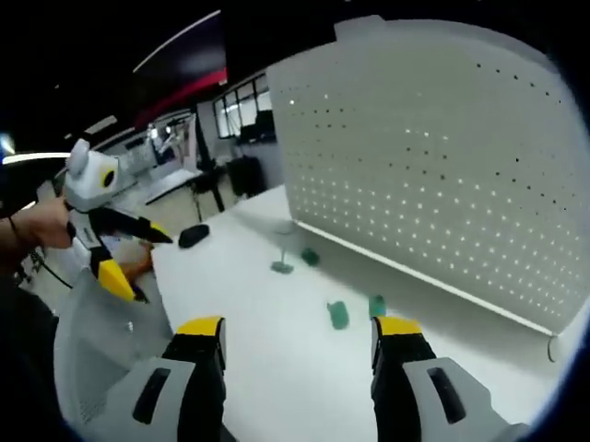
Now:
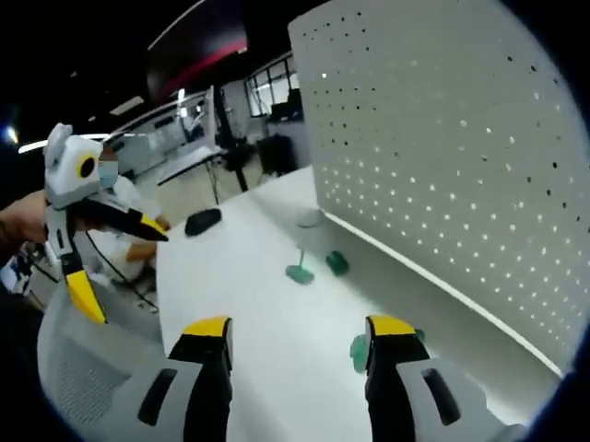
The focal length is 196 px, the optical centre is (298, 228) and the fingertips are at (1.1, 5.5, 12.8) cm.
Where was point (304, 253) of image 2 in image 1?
[284, 252]
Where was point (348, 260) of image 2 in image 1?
[318, 254]
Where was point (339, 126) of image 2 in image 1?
[310, 146]
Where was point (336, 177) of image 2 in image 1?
[305, 191]
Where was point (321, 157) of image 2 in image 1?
[292, 174]
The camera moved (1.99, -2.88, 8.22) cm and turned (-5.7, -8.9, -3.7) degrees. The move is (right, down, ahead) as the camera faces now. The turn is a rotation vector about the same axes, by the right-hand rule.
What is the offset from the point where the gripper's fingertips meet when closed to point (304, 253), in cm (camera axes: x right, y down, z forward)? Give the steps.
Match in image 1: (284, 252)
Lens distortion: too large to triangulate
Estimated depth ≈ 31.0 cm
Right of the camera = (x − centre x) × depth / focal length = (304 − 298) × 31.0 / 196 = 0.9 cm
Down from the camera = (y − centre y) × depth / focal length = (253 − 228) × 31.0 / 196 = 4.0 cm
Offset = (right, down, depth) − fingertips = (0.9, 4.0, 31.0) − (1.1, 5.5, 12.8) = (-0.2, -1.5, 18.2) cm
If I closed now, would that point be between the fingertips? no
